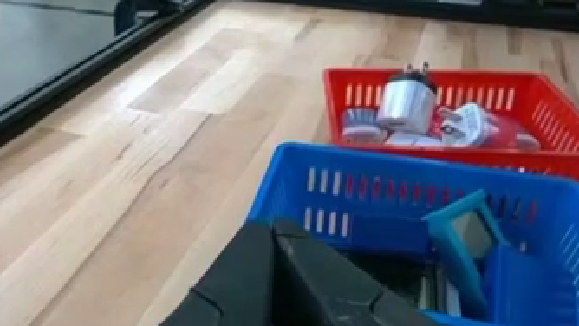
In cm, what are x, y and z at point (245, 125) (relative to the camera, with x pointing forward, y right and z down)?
(45.0, -3.7, -3.0)

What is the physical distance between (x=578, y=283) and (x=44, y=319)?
0.823ft

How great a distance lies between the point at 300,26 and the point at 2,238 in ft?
1.432

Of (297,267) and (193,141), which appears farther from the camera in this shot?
(193,141)

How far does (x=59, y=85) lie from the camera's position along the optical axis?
0.467 meters

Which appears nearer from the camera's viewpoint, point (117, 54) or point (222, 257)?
point (222, 257)

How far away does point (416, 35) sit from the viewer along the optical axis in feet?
2.107

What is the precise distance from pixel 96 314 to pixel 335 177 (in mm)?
146

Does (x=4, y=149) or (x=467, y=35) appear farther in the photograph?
(x=467, y=35)

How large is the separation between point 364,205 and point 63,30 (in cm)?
302.2

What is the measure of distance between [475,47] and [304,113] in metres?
0.245

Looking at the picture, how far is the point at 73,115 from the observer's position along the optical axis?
452 millimetres

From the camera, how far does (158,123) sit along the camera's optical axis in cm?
44.4

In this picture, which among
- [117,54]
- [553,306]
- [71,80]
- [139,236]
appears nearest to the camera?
[553,306]

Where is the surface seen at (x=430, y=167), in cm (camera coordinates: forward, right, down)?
(30.2, 7.2, 0.2)

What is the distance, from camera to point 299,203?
0.318 meters

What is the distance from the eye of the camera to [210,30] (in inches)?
25.13

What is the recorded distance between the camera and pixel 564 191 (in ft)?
0.949

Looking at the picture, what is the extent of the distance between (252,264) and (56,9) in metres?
3.581

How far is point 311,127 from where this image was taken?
1.480 feet

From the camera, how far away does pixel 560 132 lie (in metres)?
0.359

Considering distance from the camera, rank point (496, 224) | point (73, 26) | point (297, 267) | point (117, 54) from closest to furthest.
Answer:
point (297, 267) < point (496, 224) < point (117, 54) < point (73, 26)

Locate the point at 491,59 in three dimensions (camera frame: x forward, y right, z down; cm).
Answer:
(58.6, 19.9, -10.4)
